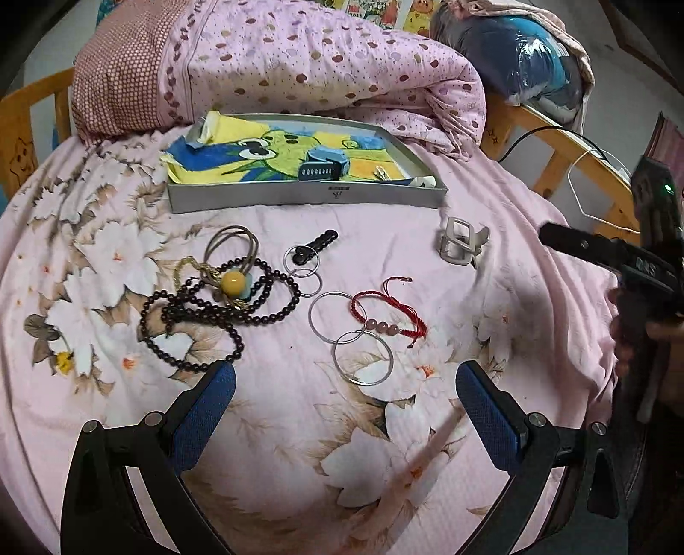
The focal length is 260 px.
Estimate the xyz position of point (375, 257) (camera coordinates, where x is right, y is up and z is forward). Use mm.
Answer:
(30, 29, 246)

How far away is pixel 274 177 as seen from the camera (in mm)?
298

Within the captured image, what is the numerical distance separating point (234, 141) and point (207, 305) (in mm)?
325

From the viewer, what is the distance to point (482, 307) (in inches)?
9.15

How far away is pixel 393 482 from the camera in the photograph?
0.407 ft

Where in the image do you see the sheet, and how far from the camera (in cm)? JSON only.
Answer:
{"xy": [491, 324], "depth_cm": 22.1}

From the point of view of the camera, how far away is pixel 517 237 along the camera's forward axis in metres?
0.33

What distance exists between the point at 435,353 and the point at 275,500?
153 mm

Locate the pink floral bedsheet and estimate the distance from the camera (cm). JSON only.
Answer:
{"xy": [299, 427], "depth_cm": 13.5}

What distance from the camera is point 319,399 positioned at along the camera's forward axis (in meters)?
0.15

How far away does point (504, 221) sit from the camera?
35.1cm

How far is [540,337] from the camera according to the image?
22.2 cm

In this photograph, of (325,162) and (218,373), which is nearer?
(218,373)

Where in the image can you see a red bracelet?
(384, 316)

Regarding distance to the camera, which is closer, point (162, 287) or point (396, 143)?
point (162, 287)

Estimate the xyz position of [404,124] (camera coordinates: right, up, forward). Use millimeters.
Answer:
(133, 355, 480)

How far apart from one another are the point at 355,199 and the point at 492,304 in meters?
0.19

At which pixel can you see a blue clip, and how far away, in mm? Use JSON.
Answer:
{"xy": [324, 167], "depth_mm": 245}

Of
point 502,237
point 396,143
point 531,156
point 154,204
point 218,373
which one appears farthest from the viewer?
point 531,156

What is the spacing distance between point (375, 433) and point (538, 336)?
0.21 m

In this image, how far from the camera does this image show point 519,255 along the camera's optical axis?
30.3 cm

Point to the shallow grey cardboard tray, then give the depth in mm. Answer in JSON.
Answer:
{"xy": [308, 197], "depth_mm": 266}
